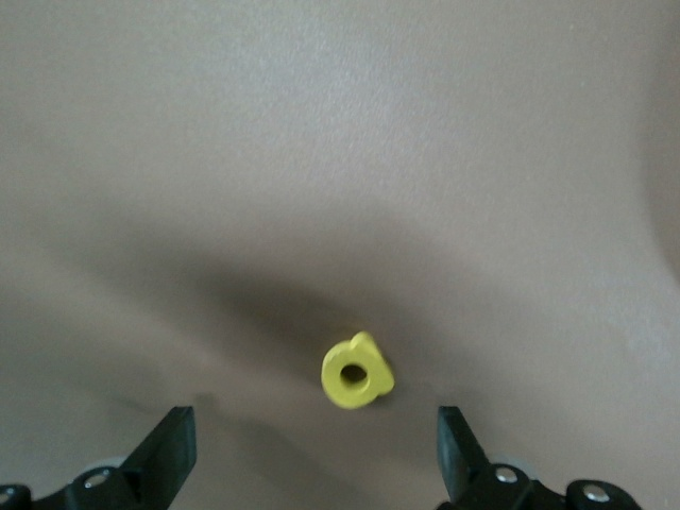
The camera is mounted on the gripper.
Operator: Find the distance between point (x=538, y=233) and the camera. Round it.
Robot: About 6 in
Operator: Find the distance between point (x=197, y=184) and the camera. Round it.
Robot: About 6 in
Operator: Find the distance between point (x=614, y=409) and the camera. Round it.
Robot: About 7 in
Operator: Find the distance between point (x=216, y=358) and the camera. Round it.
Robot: About 6 in
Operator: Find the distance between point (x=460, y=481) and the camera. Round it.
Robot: About 5 in
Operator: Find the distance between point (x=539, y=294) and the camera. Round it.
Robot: About 6 in
